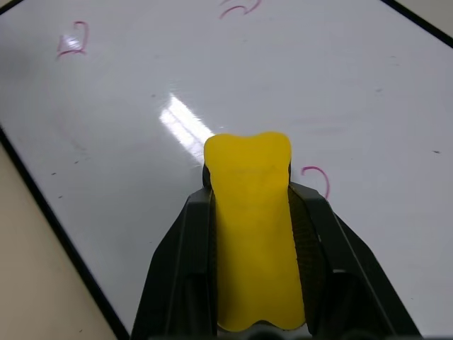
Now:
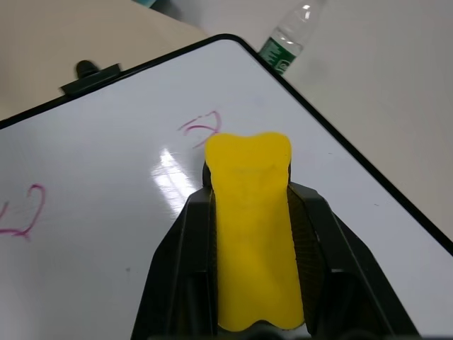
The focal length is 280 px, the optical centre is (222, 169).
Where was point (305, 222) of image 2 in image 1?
on the gripper
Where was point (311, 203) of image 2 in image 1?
on the gripper
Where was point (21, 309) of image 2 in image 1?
[91, 115]
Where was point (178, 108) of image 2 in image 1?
out of view
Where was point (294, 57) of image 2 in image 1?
out of view
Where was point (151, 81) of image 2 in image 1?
out of view
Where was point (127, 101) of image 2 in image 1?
out of view
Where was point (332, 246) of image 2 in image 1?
on the gripper
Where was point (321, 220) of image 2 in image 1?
on the gripper
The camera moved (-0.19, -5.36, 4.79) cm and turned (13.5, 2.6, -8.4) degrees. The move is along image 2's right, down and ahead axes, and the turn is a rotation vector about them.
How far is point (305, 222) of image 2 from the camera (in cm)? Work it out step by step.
In image 1: it moves with the camera, so can't triangulate
Depth ≈ 7.8 cm
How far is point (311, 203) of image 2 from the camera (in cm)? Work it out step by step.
In image 1: it moves with the camera, so can't triangulate
Depth ≈ 8.2 cm
